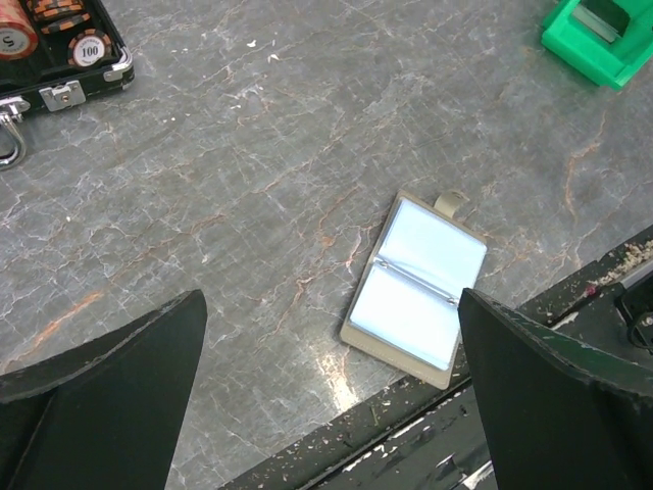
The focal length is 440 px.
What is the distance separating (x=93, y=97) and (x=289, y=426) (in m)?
0.317

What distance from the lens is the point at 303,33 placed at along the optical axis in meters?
0.463

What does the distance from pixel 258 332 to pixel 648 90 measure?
63.1 cm

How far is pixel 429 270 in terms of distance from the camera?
0.399 metres

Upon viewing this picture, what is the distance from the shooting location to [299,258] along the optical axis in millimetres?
383

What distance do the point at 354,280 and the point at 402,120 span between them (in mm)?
184

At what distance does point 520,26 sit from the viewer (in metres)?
0.566

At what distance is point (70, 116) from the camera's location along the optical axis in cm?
36.8

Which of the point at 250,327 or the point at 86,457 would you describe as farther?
the point at 250,327

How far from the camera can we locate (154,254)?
35.2 cm

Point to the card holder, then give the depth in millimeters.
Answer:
[416, 289], 391 millimeters

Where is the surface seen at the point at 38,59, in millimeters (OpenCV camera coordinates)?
(-230, -148, 357)

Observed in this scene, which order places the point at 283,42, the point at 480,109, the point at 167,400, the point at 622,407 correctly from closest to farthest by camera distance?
the point at 622,407 < the point at 167,400 < the point at 283,42 < the point at 480,109

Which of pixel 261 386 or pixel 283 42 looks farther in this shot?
pixel 283 42

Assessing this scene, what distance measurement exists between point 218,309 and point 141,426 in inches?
10.06

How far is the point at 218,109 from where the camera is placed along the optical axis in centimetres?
40.8

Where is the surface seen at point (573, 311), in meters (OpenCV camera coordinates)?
(0.256, 0.069, 0.448)

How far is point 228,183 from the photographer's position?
387 mm
